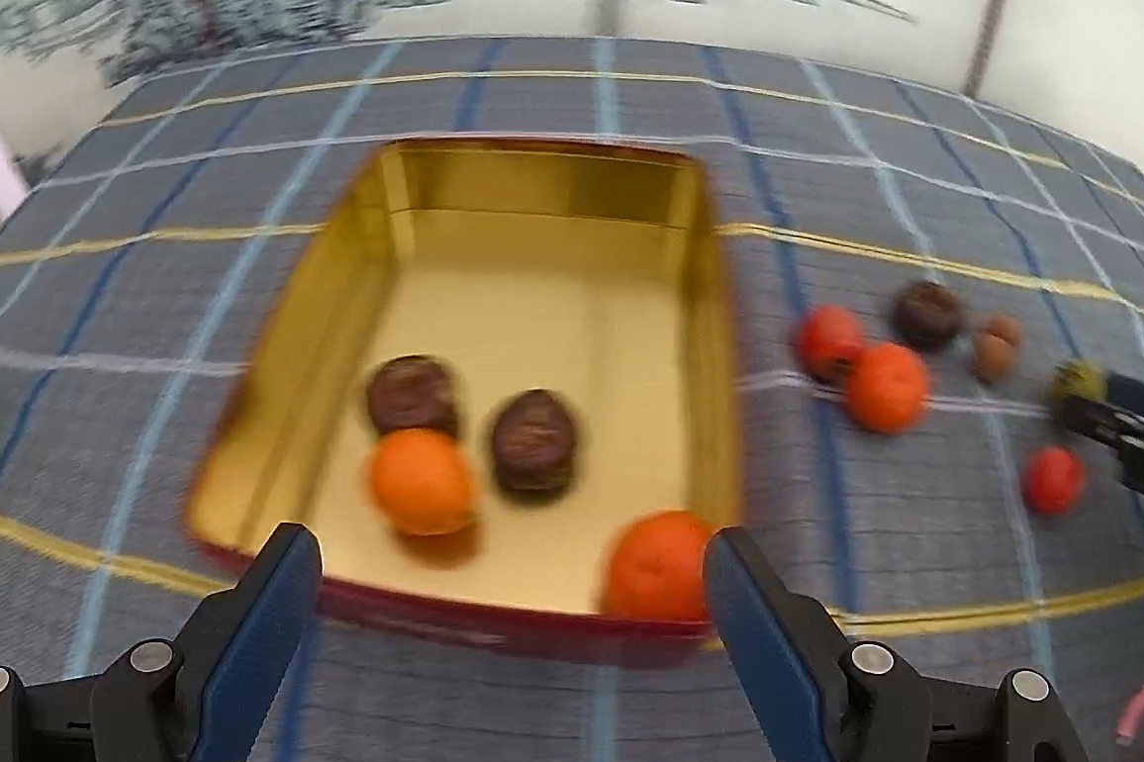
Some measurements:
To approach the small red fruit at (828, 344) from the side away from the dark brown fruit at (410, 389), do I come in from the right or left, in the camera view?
Right.

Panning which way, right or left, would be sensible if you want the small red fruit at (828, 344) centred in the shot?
Right.

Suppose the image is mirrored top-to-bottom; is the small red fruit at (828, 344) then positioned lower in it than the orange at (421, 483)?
Yes.

